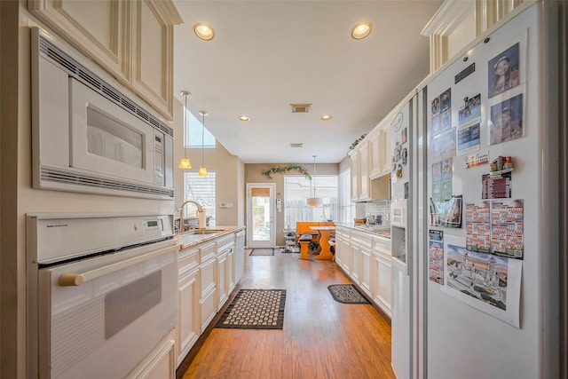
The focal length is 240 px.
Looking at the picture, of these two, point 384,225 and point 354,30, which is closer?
point 354,30

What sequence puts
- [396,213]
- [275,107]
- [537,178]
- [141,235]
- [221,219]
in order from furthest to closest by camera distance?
[221,219] → [275,107] → [396,213] → [141,235] → [537,178]

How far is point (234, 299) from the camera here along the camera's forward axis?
3.12 meters

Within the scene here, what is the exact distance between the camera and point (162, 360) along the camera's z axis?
45.9 inches

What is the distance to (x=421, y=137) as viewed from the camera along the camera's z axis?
51.0 inches

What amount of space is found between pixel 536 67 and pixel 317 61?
1.82 meters

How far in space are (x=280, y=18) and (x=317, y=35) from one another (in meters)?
0.34

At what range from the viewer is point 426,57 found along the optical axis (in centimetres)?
219

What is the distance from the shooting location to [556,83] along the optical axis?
715 millimetres

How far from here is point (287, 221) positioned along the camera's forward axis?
7.48 meters

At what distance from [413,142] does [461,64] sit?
18.0 inches

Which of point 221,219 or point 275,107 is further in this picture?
point 221,219

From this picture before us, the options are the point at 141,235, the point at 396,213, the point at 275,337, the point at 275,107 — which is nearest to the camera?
the point at 141,235

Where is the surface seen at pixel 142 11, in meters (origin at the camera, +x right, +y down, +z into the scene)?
(-0.65, -0.81, 1.12)

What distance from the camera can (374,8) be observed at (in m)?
1.68

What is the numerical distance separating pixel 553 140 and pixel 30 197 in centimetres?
141

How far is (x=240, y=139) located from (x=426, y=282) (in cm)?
426

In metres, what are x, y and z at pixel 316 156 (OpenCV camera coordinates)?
(0.88, -0.90, 6.66)

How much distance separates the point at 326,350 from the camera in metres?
2.05

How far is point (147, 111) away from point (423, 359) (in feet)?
6.03

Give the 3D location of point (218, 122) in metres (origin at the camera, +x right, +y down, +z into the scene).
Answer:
(-1.03, -1.07, 3.87)

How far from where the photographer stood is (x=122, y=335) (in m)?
0.86

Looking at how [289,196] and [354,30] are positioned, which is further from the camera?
[289,196]
